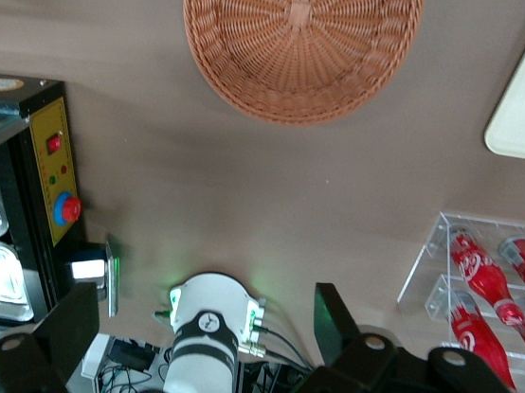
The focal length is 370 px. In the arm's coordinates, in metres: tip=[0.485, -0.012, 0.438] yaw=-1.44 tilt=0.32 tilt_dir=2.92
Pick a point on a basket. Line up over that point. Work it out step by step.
Basket: at (302, 26)
Where the gripper would land: (258, 78)
Gap right in the image ≈ 0.059 m
Gap up in the image ≈ 0.072 m
Image right, in the arm's axes = (cos(yaw), sin(yaw)) = (cos(-1.44), sin(-1.44)) = (0.130, -0.991)
Image up, in the arm's axes = (-sin(yaw), cos(yaw)) = (0.991, 0.130)
Move = gap right × image right + gap up × image up = 0.059 × (0.130, -0.991) + 0.072 × (0.991, 0.130) = (0.079, -0.049) m
Goal = tip + move = (0.485, -0.012) + (0.079, -0.049) = (0.564, -0.061) m
Distance to move = √(0.079² + (-0.049)²) = 0.093 m
Lined up to begin with (within 0.02 m)? 0.093 ≥ 0.02, so no
